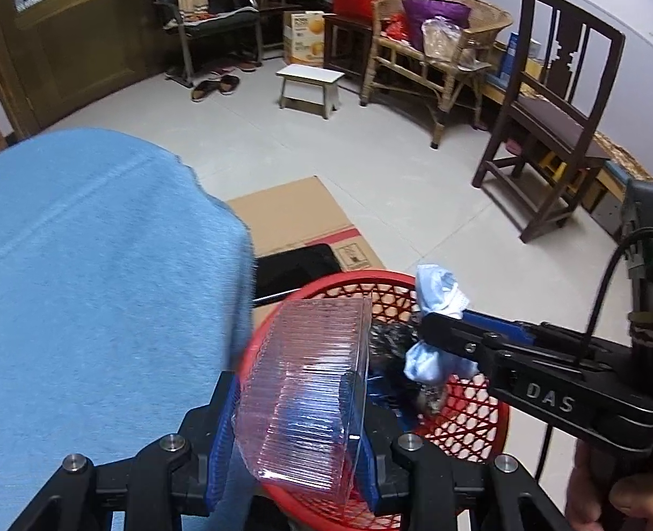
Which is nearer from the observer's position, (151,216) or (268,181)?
(151,216)

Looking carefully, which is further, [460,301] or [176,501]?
[460,301]

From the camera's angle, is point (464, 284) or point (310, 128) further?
point (310, 128)

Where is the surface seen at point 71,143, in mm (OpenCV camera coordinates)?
(-382, -202, 371)

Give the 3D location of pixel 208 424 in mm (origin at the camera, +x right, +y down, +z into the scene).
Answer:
(-33, 45, 81)

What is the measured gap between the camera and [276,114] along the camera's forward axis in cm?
159.8

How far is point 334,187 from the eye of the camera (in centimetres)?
126.4

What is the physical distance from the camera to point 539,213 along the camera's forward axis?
1089 millimetres

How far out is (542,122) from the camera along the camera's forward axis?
935 millimetres

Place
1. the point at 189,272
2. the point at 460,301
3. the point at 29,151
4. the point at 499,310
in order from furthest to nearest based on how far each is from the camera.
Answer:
1. the point at 499,310
2. the point at 29,151
3. the point at 189,272
4. the point at 460,301

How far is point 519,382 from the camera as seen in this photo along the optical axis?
112 millimetres

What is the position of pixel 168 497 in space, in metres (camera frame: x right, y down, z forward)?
(-0.032, 0.049, 0.051)

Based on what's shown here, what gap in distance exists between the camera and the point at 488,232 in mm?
1199

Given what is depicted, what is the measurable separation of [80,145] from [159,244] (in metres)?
0.289

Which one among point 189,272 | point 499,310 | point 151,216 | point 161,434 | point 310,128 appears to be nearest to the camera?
point 161,434

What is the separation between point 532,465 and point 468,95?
1802 mm

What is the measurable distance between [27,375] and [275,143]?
1415 millimetres

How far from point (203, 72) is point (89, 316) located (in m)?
2.366

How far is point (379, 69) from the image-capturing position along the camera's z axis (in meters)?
1.598

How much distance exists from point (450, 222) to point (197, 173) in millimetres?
1044

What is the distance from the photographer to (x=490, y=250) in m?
1.142

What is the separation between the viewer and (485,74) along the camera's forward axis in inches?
56.78
